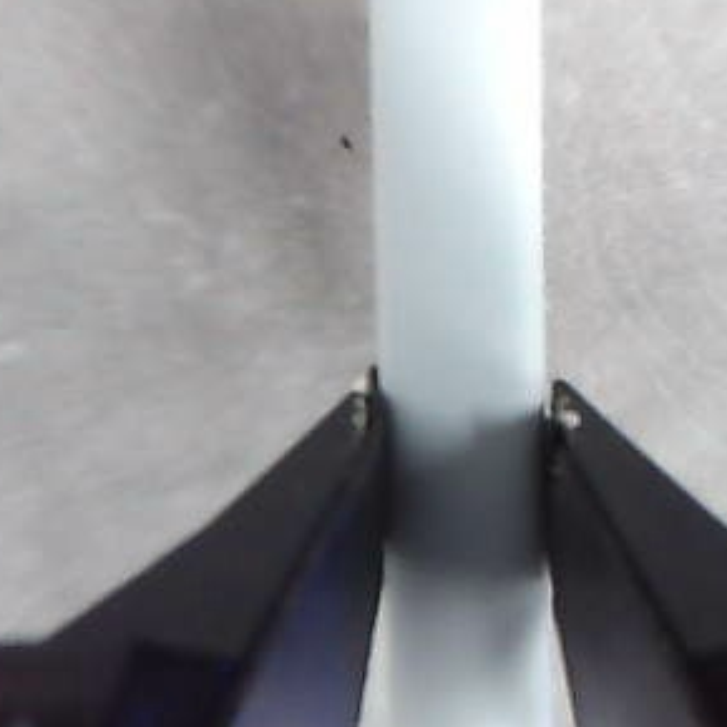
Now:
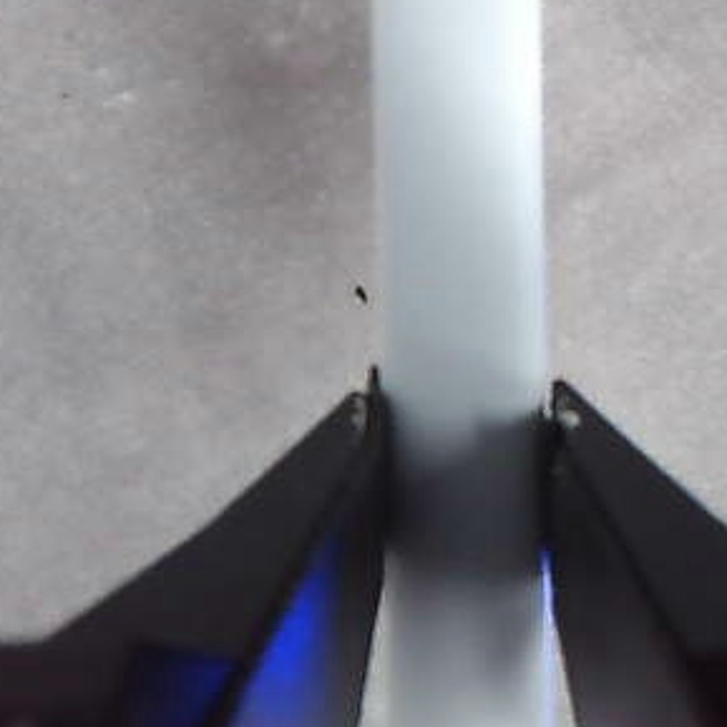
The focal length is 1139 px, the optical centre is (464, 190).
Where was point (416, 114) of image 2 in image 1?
moved
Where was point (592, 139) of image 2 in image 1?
hidden
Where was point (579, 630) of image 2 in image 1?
on the gripper
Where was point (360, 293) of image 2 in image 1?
hidden
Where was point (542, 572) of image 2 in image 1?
moved
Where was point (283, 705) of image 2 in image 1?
on the gripper
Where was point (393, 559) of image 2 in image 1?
moved
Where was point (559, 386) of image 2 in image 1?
on the gripper
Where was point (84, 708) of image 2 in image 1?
on the gripper
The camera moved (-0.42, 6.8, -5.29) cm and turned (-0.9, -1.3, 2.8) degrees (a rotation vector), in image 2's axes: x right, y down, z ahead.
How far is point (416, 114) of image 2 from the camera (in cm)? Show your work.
Match in image 1: it moved, so can't triangulate
Depth by eye ~ 11.8 cm
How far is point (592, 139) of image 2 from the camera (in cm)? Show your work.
Match in image 1: hidden, so can't triangulate
Depth by eye ~ 35.7 cm
